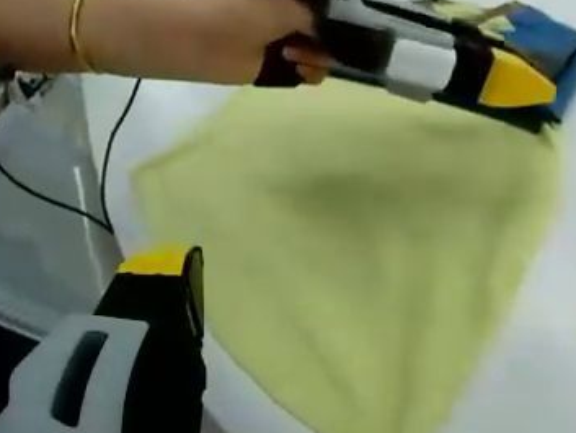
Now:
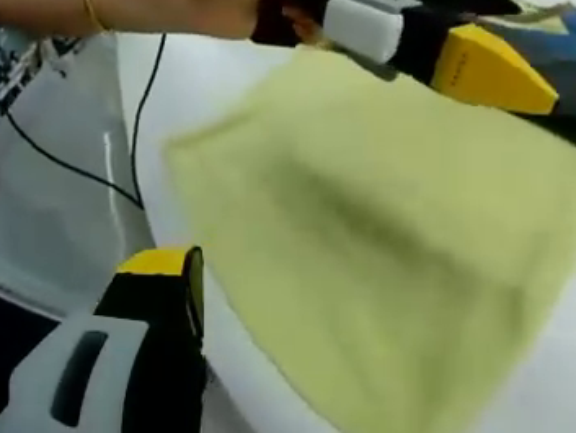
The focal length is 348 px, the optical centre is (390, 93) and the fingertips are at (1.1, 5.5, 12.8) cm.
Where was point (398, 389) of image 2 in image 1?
[371, 385]
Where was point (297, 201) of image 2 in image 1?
[264, 211]
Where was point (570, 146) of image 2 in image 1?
[520, 131]
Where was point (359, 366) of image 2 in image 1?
[330, 365]
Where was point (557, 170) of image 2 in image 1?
[509, 155]
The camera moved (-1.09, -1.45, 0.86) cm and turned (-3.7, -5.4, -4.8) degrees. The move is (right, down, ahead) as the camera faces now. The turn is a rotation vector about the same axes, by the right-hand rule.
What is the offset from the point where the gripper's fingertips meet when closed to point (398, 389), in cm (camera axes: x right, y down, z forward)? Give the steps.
Same point in image 1: (371, 385)
Lens distortion: too large to triangulate
Depth by eye: about 12.3 cm
Right of the camera: about 0.4 cm
Down from the camera: about 14.3 cm
From the fingertips = (right, down, depth) - fingertips = (0.4, 14.3, 12.3) - (1.1, 5.5, 12.8) = (-0.7, 8.8, -0.5) cm
Between the fingers? no
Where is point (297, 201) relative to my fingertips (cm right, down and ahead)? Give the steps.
Same point in image 1: (264, 211)
Lens distortion: too large to triangulate
Depth by eye: about 23.6 cm
Right of the camera: about -6.7 cm
Down from the camera: about 7.8 cm
From the fingertips = (right, down, depth) - fingertips = (-6.7, 7.8, 23.6) - (1.1, 5.5, 12.8) = (-7.8, 2.3, 10.8) cm
Between the fingers? no
